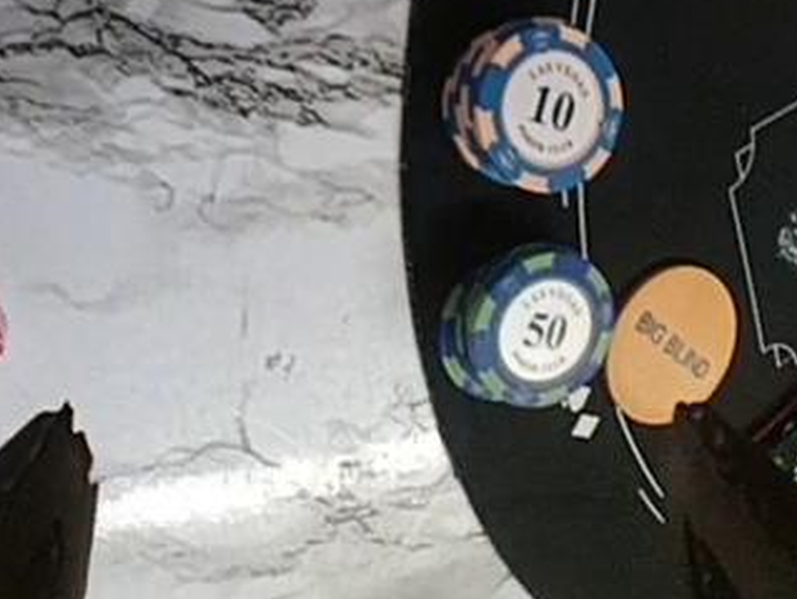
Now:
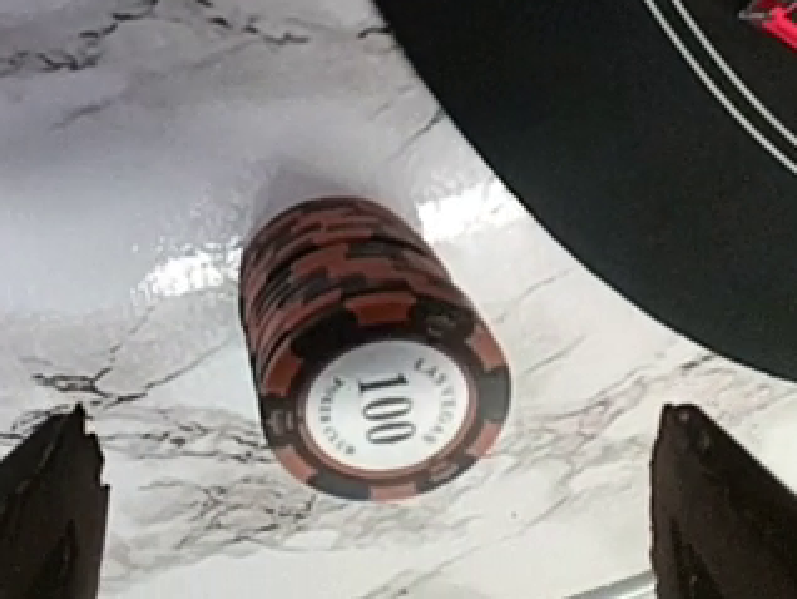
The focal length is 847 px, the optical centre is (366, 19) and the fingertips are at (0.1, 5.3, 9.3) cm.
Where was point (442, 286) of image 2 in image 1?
out of view
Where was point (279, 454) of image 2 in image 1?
out of view
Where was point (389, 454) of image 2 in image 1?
out of view
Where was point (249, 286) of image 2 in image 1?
out of view
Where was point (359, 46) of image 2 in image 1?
[464, 544]
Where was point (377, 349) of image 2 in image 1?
out of view
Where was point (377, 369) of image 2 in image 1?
out of view
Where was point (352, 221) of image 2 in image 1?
out of view
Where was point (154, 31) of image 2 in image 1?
[333, 549]
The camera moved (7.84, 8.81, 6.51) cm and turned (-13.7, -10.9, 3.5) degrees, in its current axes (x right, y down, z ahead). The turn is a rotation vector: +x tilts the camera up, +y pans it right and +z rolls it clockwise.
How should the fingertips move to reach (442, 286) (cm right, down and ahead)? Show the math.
Same point in image 1: out of view, so can't triangulate
Depth by eye ≈ 13.2 cm
Right of the camera = (x - centre x) × depth / focal length = (442 - 366) × 13.2 / 847 = 1.2 cm
Down from the camera = (y - centre y) × depth / focal length = (286 - 19) × 13.2 / 847 = 4.2 cm
From the fingertips = (right, down, depth) - fingertips = (1.2, 4.2, 13.2) - (0.1, 5.3, 9.3) = (1.1, -1.1, 3.9) cm
Between the fingers? no
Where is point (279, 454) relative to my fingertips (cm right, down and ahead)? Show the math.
Same point in image 1: out of view, so can't triangulate
Depth by eye ≈ 12.2 cm
Right of the camera ≈ -1.4 cm
Down from the camera ≈ 6.9 cm
From the fingertips = (right, down, depth) - fingertips = (-1.4, 6.9, 12.2) - (0.1, 5.3, 9.3) = (-1.5, 1.6, 2.9) cm
Between the fingers? no
